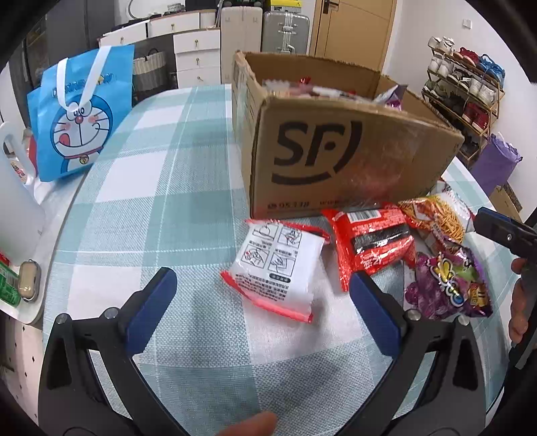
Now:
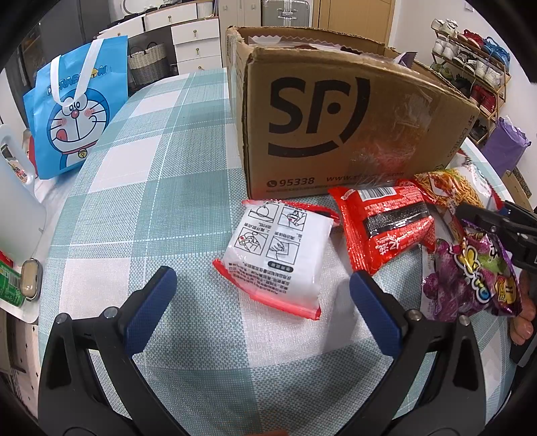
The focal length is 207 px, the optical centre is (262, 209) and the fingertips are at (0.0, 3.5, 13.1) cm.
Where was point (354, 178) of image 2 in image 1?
[344, 202]
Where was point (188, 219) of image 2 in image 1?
[196, 234]
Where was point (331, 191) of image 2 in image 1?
[323, 213]
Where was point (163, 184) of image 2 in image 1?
[171, 200]
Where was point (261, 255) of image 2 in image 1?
[264, 268]
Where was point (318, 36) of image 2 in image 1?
[319, 66]
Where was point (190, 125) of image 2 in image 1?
[195, 143]
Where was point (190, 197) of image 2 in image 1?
[196, 213]
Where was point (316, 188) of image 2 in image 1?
[311, 210]
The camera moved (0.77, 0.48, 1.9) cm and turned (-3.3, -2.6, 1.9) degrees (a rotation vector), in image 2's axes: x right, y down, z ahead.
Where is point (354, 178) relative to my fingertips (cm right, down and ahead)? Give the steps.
In image 1: (344, 202)
Lens distortion: small
Without the rotation = (344, 202) rotated by (3.3, 2.6, -1.9) degrees = (355, 187)
Parallax in y = 187 - 178 = 9 px, too small to triangulate
Depth by eye ≈ 13.6 cm
Right of the camera ≈ 6.6 cm
Down from the camera ≈ -2.2 cm
Offset = (right, down, depth) - fingertips = (6.6, -2.2, 13.6) - (0.0, 3.5, 13.1) = (6.6, -5.7, 0.5) cm
Would closing now pinch that exact spot? no
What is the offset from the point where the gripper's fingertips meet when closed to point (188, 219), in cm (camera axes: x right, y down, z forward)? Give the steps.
In image 1: (196, 234)
Lens distortion: small
Without the rotation = (196, 234) rotated by (3.3, 2.6, -1.9) degrees = (207, 224)
Parallax in x = 207 - 188 = 19 px
Pixels from centre = 207 - 262 = -55 px
Depth = (focal length × move right - pixels from centre × move ahead) / parallax = (207 × 0.77 - (-55) × 1.9) / 19 = (159.39 - (-104.5)) / 19 = 263.89 / 19 = 13.9 cm
Right of the camera ≈ -5.1 cm
Down from the camera ≈ 0.7 cm
Offset = (right, down, depth) - fingertips = (-5.1, 0.7, 13.9) - (0.0, 3.5, 13.1) = (-5.1, -2.8, 0.8) cm
Would closing now pinch that exact spot? no
